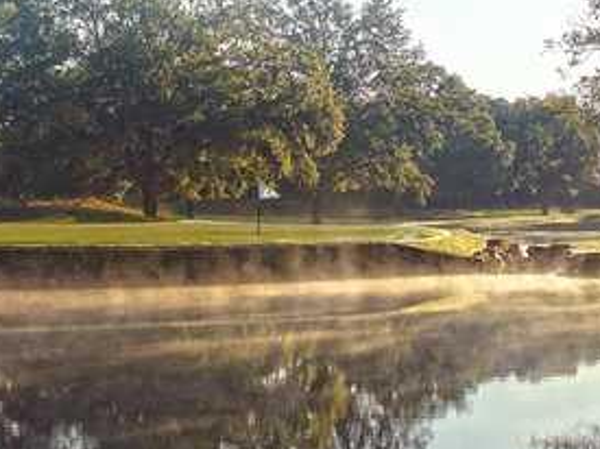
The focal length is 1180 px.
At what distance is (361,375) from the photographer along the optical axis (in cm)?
1269

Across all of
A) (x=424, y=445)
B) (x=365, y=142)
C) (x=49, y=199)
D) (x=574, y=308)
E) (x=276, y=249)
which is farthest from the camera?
(x=365, y=142)

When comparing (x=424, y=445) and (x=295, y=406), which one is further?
(x=295, y=406)

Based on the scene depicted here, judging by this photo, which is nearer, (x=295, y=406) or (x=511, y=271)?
(x=295, y=406)

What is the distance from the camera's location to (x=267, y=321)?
19.0m

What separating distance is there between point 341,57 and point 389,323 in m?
57.4

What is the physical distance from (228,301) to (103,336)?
6.44 meters

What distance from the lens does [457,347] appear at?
1539cm

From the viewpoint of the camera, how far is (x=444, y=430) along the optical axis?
952 cm

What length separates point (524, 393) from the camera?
1130cm

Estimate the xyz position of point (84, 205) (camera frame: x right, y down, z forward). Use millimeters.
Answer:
(-9360, -807, 51981)

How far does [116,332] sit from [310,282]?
1205 centimetres

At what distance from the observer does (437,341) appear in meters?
16.2

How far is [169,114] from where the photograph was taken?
4752cm

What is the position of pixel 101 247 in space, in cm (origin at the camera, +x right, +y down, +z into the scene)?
(-434, 50, 2622)

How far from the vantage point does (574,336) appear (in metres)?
16.4

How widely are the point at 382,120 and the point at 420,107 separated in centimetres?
395

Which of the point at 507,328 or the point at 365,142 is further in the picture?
the point at 365,142

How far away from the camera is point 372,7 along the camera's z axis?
7563 cm

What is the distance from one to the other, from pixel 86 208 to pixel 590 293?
2785 cm

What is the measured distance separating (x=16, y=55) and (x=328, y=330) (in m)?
37.6

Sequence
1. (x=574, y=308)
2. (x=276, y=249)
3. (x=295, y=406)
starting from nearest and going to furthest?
(x=295, y=406), (x=574, y=308), (x=276, y=249)

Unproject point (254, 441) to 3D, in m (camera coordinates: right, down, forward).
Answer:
(-0.35, 1.66, 9.09)
